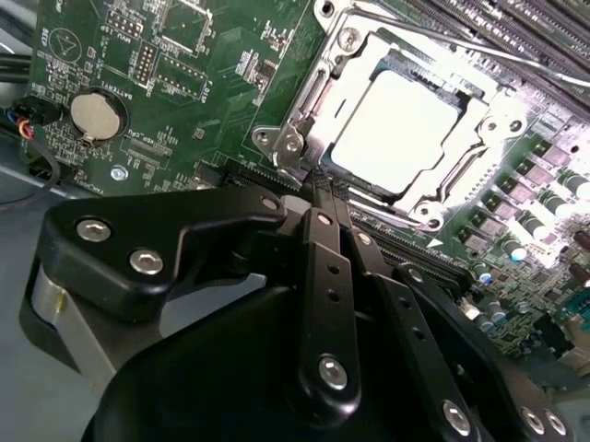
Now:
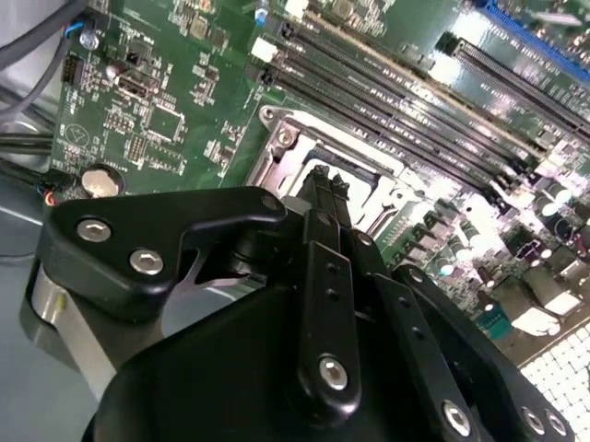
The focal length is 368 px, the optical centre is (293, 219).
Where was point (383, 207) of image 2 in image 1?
[469, 145]
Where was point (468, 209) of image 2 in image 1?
[574, 149]
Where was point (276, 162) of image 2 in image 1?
[333, 78]
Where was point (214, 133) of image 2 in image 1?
[251, 38]
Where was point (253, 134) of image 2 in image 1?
[304, 41]
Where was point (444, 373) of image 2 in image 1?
on the gripper
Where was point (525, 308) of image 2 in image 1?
out of view
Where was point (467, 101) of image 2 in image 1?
out of view
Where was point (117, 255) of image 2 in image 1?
on the gripper
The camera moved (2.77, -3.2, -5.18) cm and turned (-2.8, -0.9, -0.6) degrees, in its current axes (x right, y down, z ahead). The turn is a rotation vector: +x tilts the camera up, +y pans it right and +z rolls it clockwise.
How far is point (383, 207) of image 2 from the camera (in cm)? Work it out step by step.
In image 1: (469, 145)
Lens distortion: small
With the camera's turn undone = (469, 145) rotated by (2.8, 0.9, 0.6) degrees = (479, 127)
Disparity in x = 479 − 383 = 96 px
Pixels from centre = 479 − 293 = 186 px
Depth = (focal length × move right − pixels from centre × move ahead) / disparity = (368 × 2.77 − 186 × (-5.18)) / 96 = (1019.36 − (-963.48)) / 96 = 1982.84 / 96 = 20.7 cm
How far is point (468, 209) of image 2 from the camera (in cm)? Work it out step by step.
In image 1: (574, 149)
Lens distortion: small
With the camera's turn undone = (574, 149) rotated by (2.8, 0.9, 0.6) degrees = (587, 132)
Disparity in x = 587 − 468 = 119 px
Pixels from centre = 587 − 293 = 294 px
Depth = (focal length × move right − pixels from centre × move ahead) / disparity = (368 × 2.77 − 294 × (-5.18)) / 119 = (1019.36 − (-1522.92)) / 119 = 2542.28 / 119 = 21.4 cm
